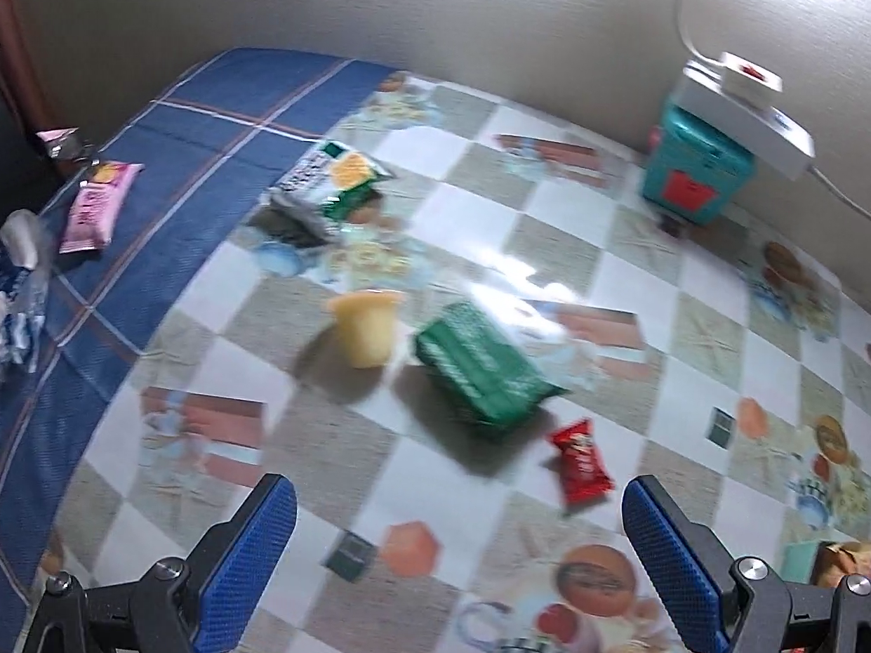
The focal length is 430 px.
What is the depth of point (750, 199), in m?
0.332
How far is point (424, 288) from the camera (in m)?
0.271
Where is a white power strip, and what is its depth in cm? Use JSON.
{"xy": [750, 114], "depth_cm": 21.9}
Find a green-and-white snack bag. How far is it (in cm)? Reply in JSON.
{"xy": [329, 179], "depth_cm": 27.0}
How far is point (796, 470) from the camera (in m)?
0.240
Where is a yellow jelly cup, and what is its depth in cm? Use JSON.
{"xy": [364, 326], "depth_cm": 22.2}
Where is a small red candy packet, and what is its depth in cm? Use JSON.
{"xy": [580, 460], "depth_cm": 22.0}
